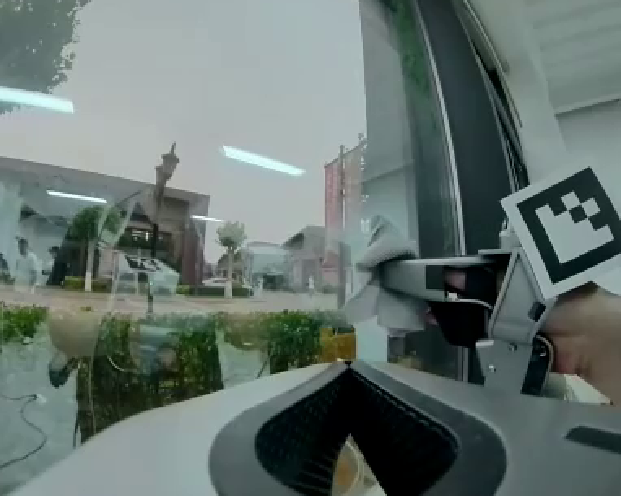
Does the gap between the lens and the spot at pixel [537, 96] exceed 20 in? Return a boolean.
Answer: True
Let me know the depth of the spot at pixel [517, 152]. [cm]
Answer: 89.1 cm.
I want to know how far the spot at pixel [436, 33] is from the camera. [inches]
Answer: 21.6 in.
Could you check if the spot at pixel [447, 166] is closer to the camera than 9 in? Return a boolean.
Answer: False
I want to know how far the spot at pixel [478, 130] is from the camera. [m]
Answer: 0.459 m.
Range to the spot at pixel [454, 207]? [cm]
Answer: 49.4 cm.
